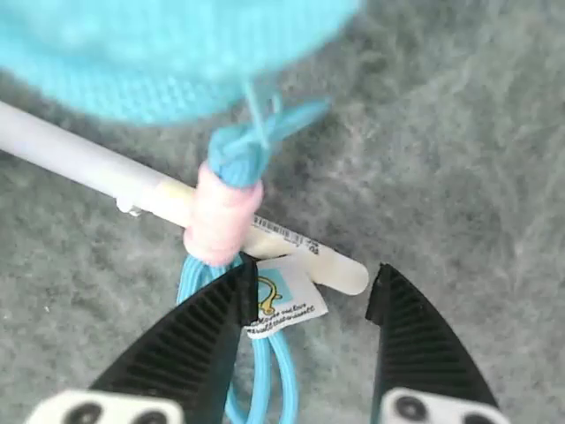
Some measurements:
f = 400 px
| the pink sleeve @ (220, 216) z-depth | 10.3 cm. |
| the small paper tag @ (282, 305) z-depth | 12.5 cm. |
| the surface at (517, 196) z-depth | 12.8 cm. |
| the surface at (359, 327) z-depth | 14.6 cm. |
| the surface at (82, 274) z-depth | 13.5 cm. |
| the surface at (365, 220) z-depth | 13.0 cm. |
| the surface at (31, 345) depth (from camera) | 14.6 cm. |
